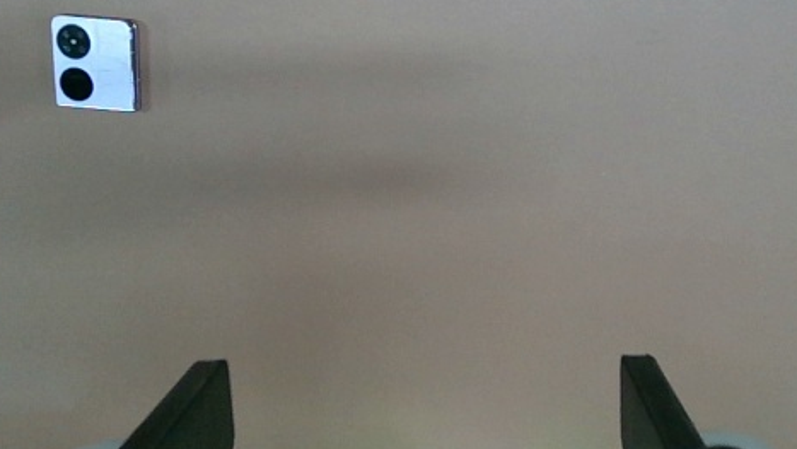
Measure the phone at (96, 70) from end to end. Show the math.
Real span: about 8.4 cm
Edge pixels: (96, 17), (96, 108)
Span in pixels = 108 - 17 = 91 px
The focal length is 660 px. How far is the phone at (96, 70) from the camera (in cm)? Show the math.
Depth = focal length * real span / span in pixels = 660 * 8.4 / 91 = 60.9 cm
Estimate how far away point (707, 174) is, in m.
0.621
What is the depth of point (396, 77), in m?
0.611
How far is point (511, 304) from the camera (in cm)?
66.0
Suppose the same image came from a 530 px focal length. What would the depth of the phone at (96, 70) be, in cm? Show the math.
Depth = focal length * real span / span in pixels = 530 * 8.4 / 91 = 48.9 cm
